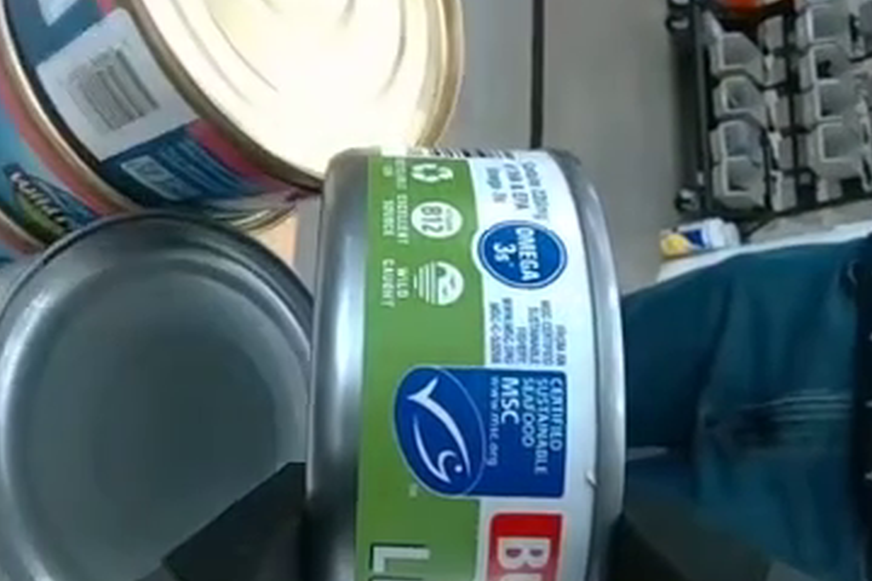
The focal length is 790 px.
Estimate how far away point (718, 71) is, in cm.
303.0
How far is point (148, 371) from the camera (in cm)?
13.0
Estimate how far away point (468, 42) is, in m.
2.170
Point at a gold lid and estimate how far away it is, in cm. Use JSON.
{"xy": [296, 13], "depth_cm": 13.6}
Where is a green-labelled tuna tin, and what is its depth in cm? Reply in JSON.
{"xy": [468, 328], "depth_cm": 8.4}
